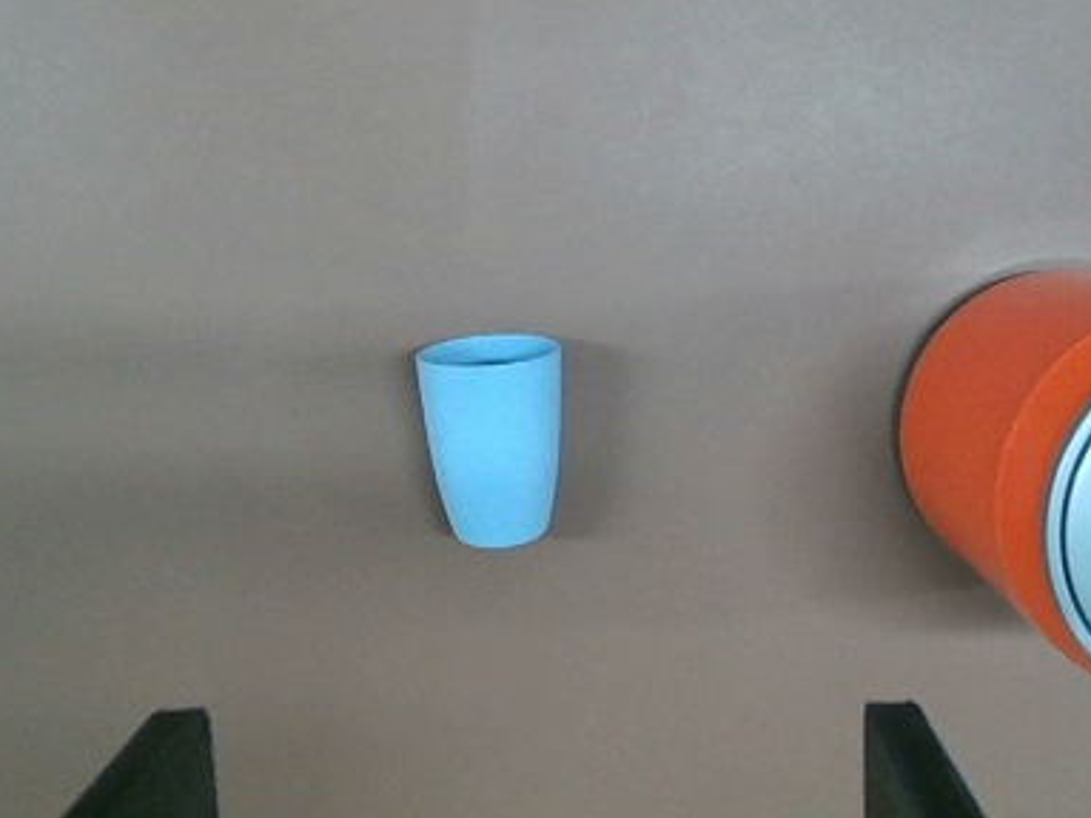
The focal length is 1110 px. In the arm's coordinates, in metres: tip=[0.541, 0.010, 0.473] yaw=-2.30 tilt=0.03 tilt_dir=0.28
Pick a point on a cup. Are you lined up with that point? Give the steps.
Cup: pixel (488, 389)
Going straight down, the gripper lands at: (610, 342)
Gap right in the picture ≈ -0.064 m
Gap up in the picture ≈ -0.017 m
Picture right, in the arm's axes = (cos(yaw), sin(yaw)) = (cos(-2.30), sin(-2.30)) = (-0.666, -0.746)
Picture up, in the arm's axes = (-sin(yaw), cos(yaw)) = (0.746, -0.666)
Move = gap right · picture right + gap up · picture up = -0.064 · (-0.666, -0.746) + (-0.017) · (0.746, -0.666) = (0.030, 0.059) m
New position = tip + move = (0.541, 0.010) + (0.030, 0.059) = (0.571, 0.069) m
Length of the move = √(0.030² + 0.059²) = 0.066 m
Lined up (within 0.02 m)? 0.066 ≥ 0.02, so no
